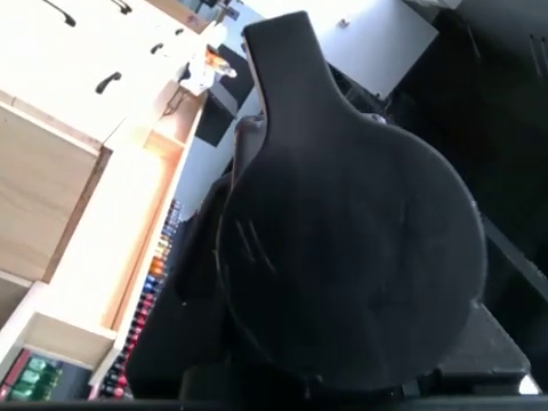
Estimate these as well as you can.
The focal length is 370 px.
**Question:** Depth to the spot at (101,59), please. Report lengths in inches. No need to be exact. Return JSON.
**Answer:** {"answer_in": 26}

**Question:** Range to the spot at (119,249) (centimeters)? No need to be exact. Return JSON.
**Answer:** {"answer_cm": 95}

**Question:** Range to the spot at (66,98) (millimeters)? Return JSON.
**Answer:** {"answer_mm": 508}

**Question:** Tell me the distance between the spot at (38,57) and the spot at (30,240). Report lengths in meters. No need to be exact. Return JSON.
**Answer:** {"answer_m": 0.29}

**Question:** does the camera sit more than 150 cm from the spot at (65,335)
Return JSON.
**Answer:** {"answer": false}

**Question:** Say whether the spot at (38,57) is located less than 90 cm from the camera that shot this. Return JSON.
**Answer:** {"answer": true}

